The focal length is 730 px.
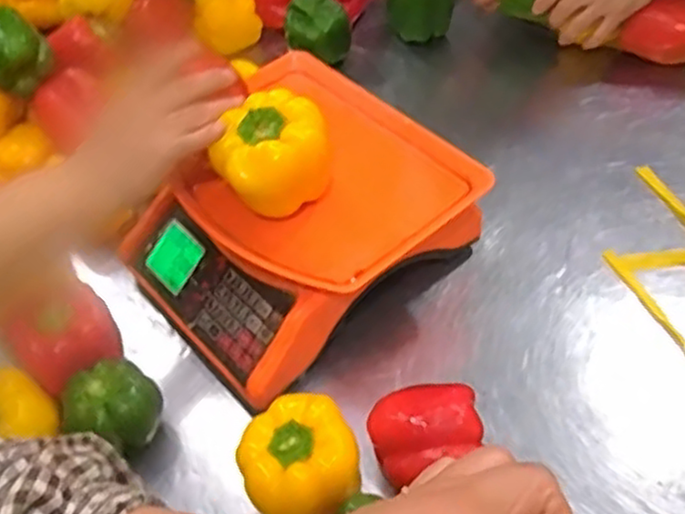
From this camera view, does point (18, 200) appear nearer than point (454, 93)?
Yes

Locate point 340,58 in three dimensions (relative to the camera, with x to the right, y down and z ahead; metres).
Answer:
(-0.003, -0.270, 0.987)

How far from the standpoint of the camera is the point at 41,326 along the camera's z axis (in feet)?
1.985

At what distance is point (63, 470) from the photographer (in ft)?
0.956

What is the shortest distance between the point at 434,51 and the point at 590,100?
23.2cm

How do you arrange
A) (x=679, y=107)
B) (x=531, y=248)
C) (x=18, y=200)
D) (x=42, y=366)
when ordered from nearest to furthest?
(x=18, y=200)
(x=42, y=366)
(x=531, y=248)
(x=679, y=107)

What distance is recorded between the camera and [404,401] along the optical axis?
565 millimetres

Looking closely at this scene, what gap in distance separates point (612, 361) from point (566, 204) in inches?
7.87

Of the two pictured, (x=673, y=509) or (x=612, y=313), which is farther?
(x=612, y=313)

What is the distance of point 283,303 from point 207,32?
1.654 ft

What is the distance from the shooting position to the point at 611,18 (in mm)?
901

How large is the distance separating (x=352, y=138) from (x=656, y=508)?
41.4 cm

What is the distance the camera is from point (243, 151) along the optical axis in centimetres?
58.5

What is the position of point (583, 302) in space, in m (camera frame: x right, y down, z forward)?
(0.235, 0.044, 0.707)

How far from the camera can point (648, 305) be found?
0.697 meters

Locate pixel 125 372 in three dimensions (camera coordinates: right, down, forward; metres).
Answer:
(-0.184, 0.098, 0.615)

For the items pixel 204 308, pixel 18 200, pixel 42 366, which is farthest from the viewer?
pixel 204 308

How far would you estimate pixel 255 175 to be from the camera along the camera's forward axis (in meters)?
0.577

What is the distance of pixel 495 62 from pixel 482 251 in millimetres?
371

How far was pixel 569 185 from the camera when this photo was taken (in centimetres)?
81.2

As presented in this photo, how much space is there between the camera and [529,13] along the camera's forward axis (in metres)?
0.960

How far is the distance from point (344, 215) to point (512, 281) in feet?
0.645

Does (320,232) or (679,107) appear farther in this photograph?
(679,107)
